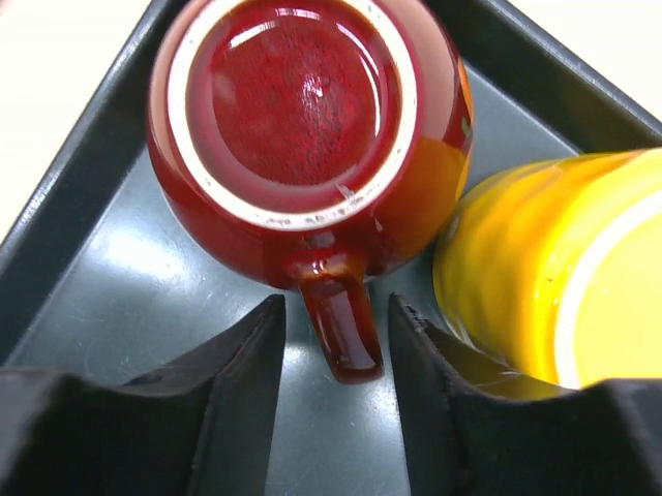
1. How far off is the mug at [311, 136] from the hand's fingertips in centimeters?
7.5 centimeters
2. How far must you still advance to be level with the black tray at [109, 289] in centimeters?
2.0 centimeters
